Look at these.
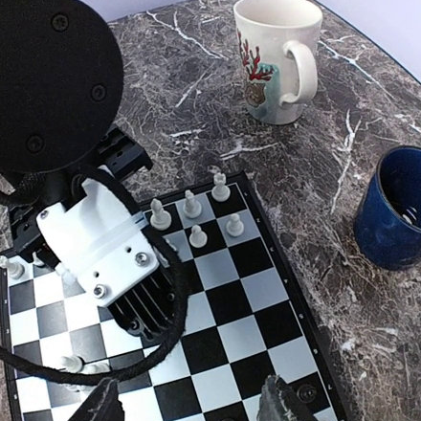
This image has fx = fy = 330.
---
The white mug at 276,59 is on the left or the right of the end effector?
Right.
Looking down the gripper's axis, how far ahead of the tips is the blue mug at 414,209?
Approximately 19.1 cm.
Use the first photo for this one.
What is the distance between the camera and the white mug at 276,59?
Approximately 29.1 cm.
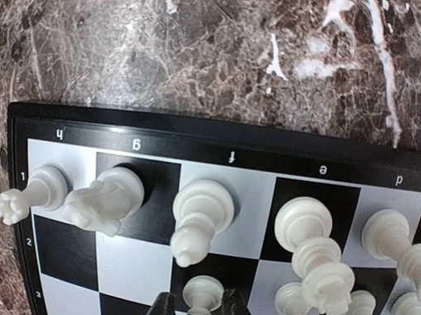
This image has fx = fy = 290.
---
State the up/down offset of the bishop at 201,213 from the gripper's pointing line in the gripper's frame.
Up: 3.9 cm.
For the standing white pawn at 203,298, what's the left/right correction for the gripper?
Right: 0.2 cm.
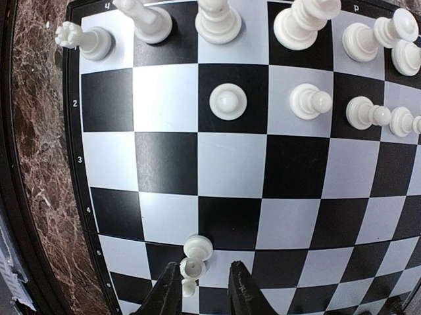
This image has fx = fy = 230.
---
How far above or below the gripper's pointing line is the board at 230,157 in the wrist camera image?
Up: 4.3 cm.
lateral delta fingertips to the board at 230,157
Right: 1.2 cm.
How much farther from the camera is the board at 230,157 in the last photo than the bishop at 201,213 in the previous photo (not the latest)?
2.4 cm.
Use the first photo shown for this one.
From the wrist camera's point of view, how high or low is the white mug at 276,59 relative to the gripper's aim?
Up: 11.3 cm.
